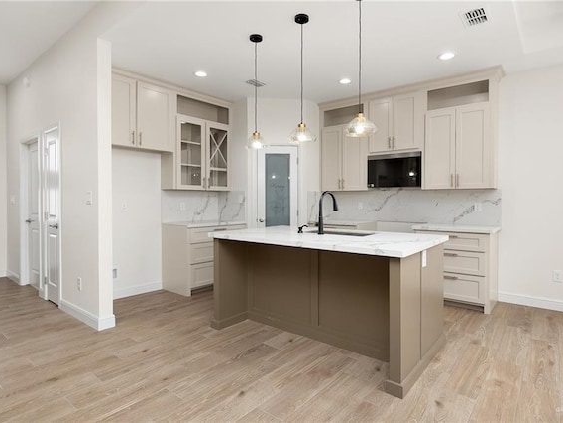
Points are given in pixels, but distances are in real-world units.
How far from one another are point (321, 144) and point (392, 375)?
3754 mm

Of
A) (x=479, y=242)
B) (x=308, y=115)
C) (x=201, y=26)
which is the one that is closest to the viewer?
(x=201, y=26)

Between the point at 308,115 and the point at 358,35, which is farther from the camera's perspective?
the point at 308,115

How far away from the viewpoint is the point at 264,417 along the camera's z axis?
1907 mm

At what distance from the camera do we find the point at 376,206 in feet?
16.5

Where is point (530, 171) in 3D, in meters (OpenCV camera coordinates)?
(2.78, -0.45, 3.78)

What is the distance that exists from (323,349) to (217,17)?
9.13 feet

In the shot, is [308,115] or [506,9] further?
[308,115]

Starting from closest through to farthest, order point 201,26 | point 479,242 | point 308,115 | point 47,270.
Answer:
1. point 201,26
2. point 479,242
3. point 47,270
4. point 308,115

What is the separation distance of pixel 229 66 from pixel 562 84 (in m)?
3.58

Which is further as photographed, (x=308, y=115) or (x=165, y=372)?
(x=308, y=115)

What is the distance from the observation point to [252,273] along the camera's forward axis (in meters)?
3.39

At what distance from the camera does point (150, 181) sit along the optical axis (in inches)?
183

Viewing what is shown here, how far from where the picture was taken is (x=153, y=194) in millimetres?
4666

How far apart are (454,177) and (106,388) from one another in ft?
12.9

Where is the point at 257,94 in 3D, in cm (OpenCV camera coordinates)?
(-33, -162, 487)

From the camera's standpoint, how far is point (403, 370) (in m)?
2.12

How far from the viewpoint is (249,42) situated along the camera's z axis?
3.25 metres

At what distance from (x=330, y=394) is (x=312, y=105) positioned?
408 cm

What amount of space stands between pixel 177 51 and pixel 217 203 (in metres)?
2.43

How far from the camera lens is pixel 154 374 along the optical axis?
2.40 m

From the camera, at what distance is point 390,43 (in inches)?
127

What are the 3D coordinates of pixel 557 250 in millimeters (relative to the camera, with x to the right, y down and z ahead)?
(2977, 422, 3644)
